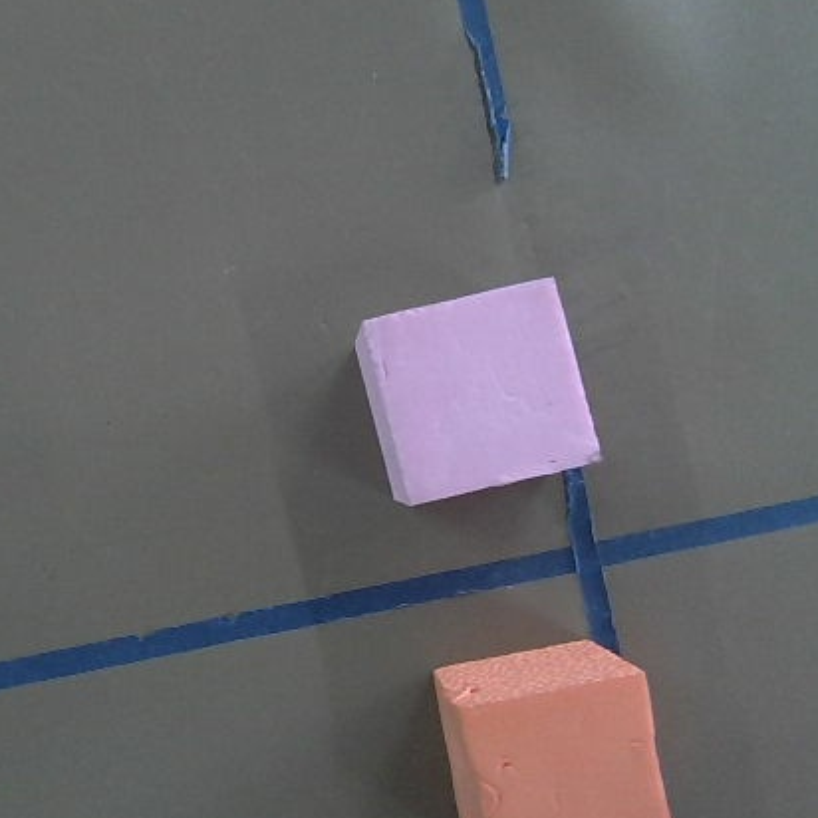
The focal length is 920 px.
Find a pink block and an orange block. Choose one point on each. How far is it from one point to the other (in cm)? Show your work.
Pink block: at (481, 388), depth: about 28.5 cm
Orange block: at (554, 767), depth: about 27.9 cm
Offset in the image plane: about 11.7 cm
Depth offset = 28.5 - 27.9 = 0.6 cm
Straight-line distance = sqrt(offset in the image plane^2 + depth offset^2) = sqrt(11.7^2 + 0.6^2) = 11.7 cm
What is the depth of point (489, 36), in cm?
35.3
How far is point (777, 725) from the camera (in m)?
0.34
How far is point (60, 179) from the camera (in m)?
0.34
